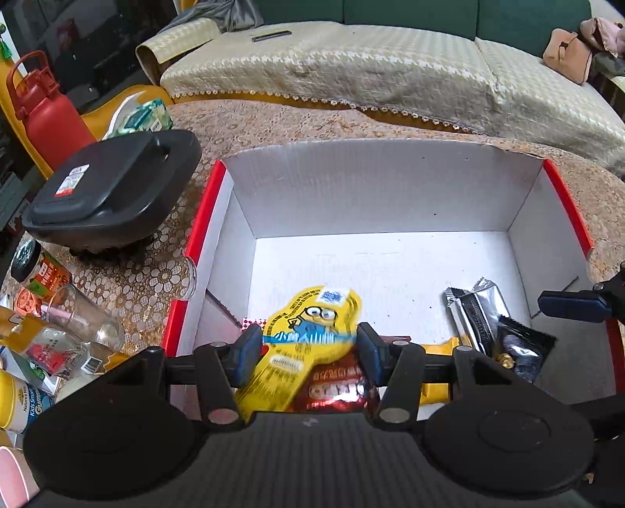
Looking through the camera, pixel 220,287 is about 20.7 cm away.
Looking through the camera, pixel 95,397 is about 5.4 cm away.
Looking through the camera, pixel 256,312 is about 25.7 cm away.
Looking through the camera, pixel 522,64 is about 67.9 cm away.
